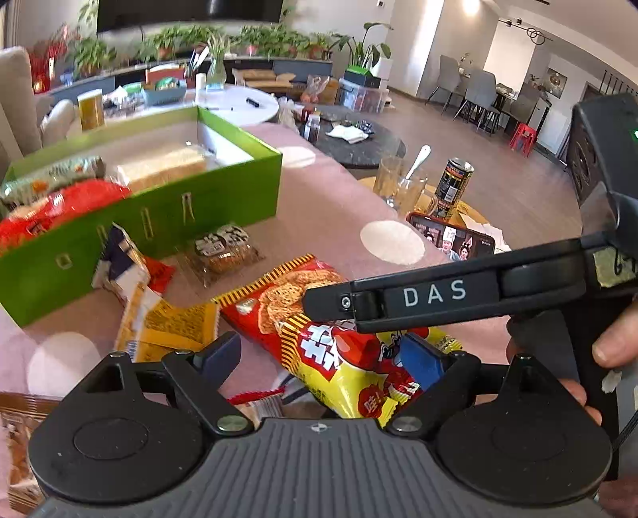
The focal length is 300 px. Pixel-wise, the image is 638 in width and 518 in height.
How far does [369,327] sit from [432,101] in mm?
4811

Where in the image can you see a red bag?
[60, 207]

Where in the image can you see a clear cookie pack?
[223, 251]

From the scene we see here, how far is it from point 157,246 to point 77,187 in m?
0.08

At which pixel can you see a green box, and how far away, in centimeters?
[168,211], 20.1 centimeters

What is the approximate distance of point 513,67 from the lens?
3.30 m

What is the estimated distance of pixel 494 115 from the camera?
11.413 ft

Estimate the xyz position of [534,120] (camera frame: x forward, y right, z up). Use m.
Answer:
(3.728, 3.792, 2.571)

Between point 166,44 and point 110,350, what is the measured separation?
7.696ft

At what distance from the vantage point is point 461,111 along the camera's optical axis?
12.249ft

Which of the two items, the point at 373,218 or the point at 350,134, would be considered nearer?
the point at 373,218

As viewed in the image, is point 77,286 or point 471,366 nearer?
point 471,366

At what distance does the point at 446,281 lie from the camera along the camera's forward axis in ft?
0.29

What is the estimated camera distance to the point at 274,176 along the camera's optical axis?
256 millimetres

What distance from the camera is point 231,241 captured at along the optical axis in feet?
0.72

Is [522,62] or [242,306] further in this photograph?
[522,62]

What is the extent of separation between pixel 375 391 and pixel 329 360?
3.0cm

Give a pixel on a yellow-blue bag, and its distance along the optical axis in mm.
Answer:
(144,303), 168 mm

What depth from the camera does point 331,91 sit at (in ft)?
7.64

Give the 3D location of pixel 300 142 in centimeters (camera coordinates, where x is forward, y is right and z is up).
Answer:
(42.4, -2.8, 18.9)

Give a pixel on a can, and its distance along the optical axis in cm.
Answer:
[453,187], 48.0 cm

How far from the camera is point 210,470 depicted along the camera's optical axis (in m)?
0.04
